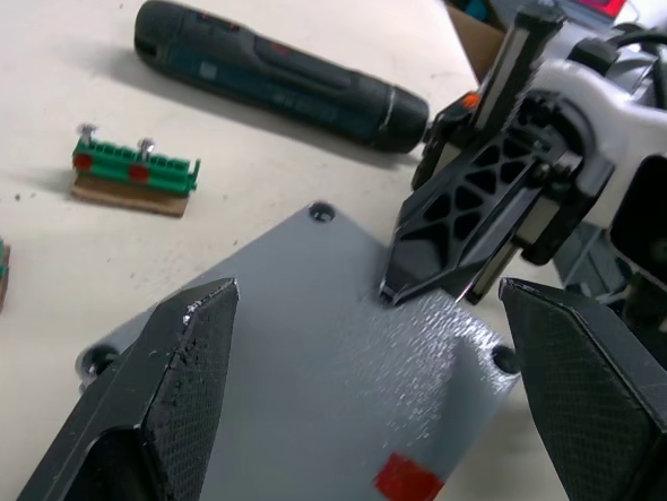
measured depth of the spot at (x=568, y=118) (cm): 15.4
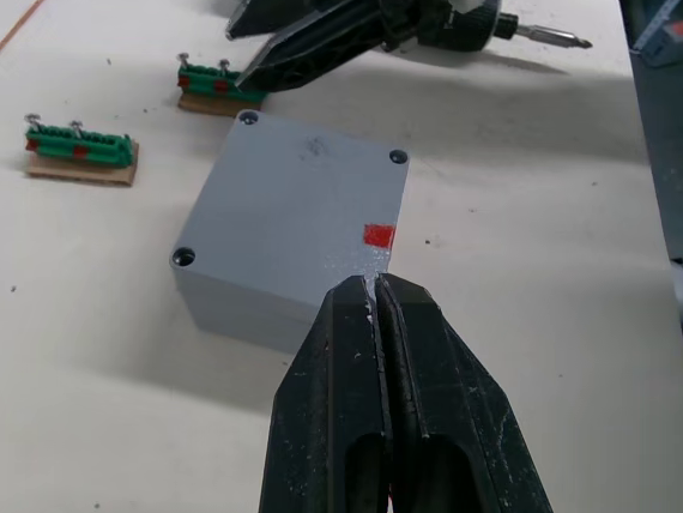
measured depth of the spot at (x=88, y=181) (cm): 23.0
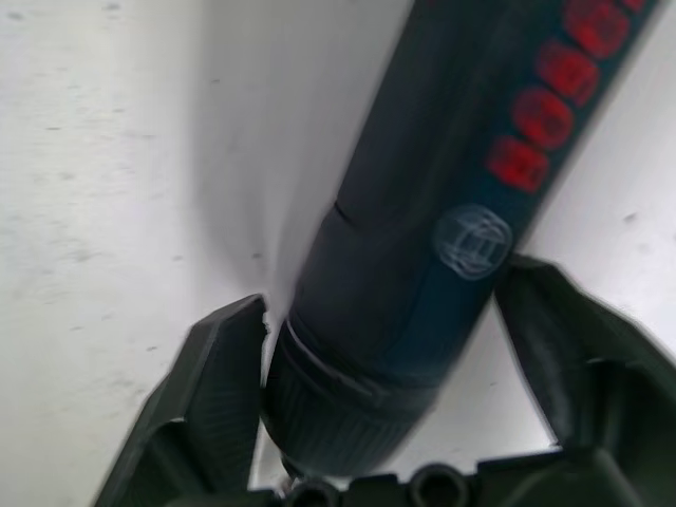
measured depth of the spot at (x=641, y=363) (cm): 6.2
